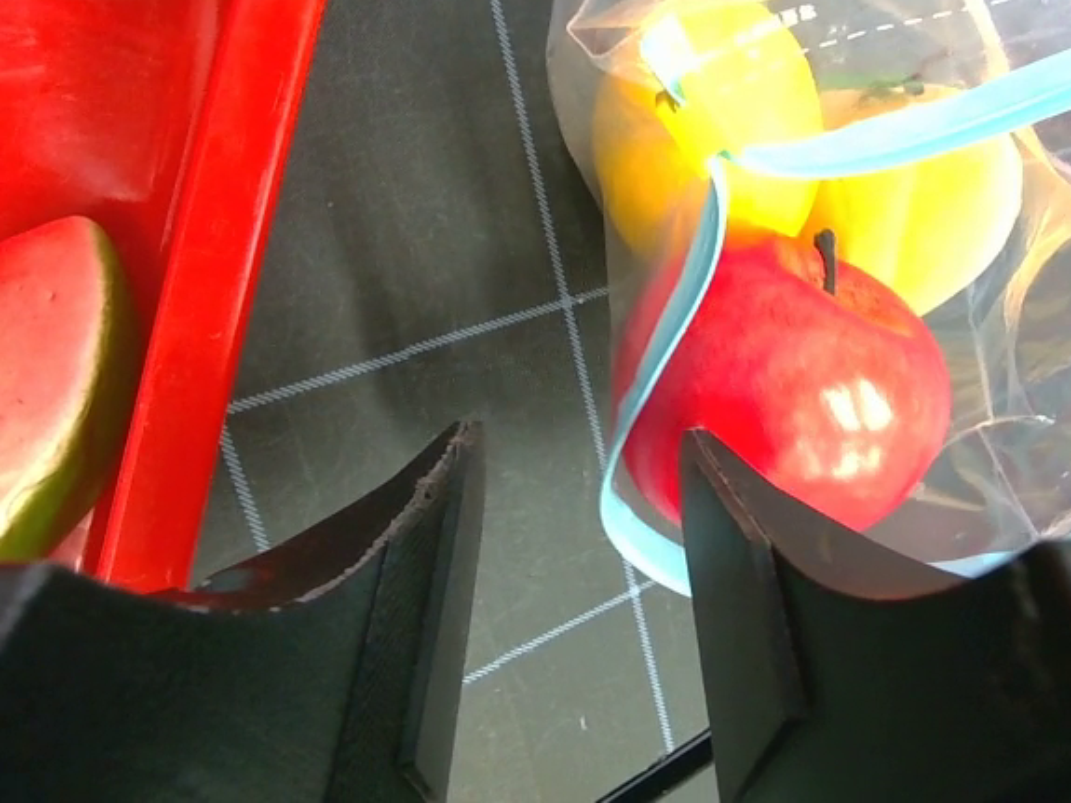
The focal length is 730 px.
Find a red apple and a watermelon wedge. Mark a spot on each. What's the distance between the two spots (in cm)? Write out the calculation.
Red apple: pixel (783, 377), depth ≈ 15.3 cm
Watermelon wedge: pixel (45, 377), depth ≈ 14.9 cm
Gap in the image plane ≈ 15.2 cm
Depth gap = 15.3 - 14.9 = 0.4 cm
Total distance = sqrt(gap in the image plane^2 + depth gap^2) = sqrt(15.2^2 + 0.4^2) = 15.2 cm
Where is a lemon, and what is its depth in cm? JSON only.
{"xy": [718, 95], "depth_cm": 15.6}
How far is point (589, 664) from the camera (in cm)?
26.0
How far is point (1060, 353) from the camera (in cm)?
37.8
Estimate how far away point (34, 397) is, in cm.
14.7
